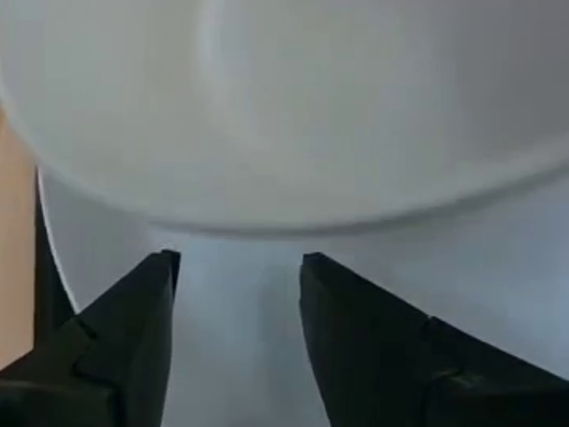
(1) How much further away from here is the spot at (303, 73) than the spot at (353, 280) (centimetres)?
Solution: 5 cm.
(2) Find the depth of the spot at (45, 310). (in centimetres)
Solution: 14 cm.
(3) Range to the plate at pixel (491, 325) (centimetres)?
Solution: 11 cm.
